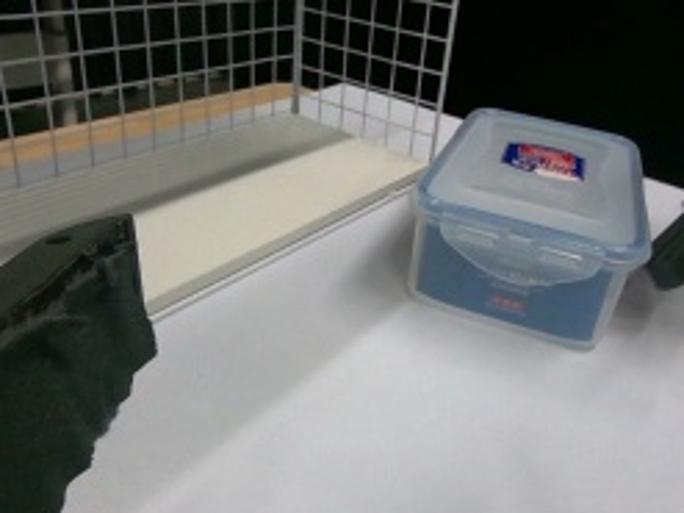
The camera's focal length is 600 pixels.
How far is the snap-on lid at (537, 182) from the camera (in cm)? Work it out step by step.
Physical size ≈ 12.2 cm
Endpoints: (434, 158), (642, 207)
Size in the image = √((642 - 434)² + (207 - 158)²) = 214 px
Depth = focal length × physical size / size in the image = 600 × 12.2 / 214 = 34.2 cm
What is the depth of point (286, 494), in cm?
22.5
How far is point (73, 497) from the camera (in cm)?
21.4
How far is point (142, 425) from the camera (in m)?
0.246
